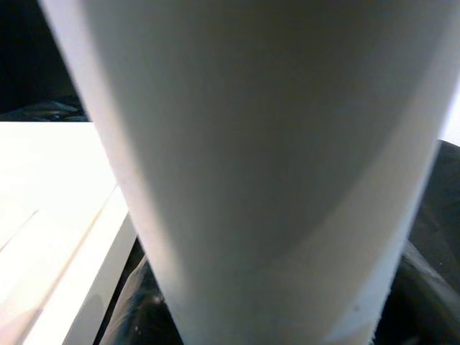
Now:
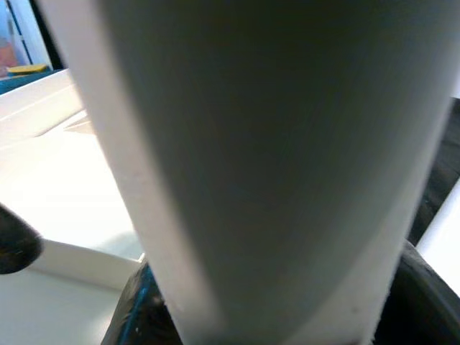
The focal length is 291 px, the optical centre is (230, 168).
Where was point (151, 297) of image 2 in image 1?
on the gripper
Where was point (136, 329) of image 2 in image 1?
on the gripper
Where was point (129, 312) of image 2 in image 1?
on the gripper
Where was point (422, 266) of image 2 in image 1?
on the gripper
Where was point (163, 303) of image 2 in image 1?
on the gripper
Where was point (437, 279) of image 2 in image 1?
on the gripper
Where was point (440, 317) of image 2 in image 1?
on the gripper
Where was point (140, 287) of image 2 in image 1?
on the gripper
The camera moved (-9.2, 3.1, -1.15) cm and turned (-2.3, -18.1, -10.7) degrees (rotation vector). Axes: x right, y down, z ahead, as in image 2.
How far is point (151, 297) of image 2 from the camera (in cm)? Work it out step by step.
In image 1: it moves with the camera, so can't triangulate
Depth ≈ 6.1 cm
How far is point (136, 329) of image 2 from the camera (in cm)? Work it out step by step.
In image 1: it moves with the camera, so can't triangulate
Depth ≈ 5.6 cm
